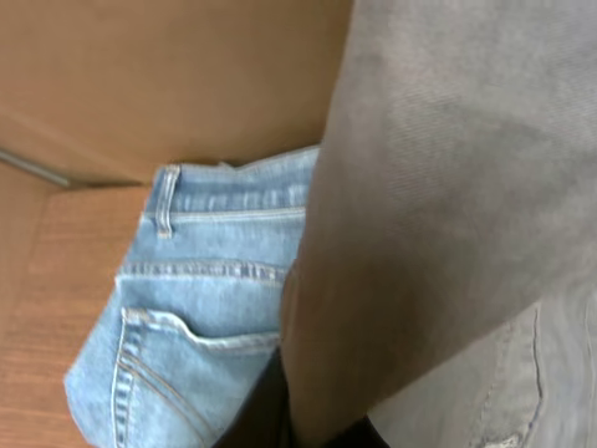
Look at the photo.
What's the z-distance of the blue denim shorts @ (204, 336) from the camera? approximately 26.0cm
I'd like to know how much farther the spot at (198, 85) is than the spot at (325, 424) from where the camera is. approximately 17.1cm
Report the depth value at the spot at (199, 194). approximately 29.2cm
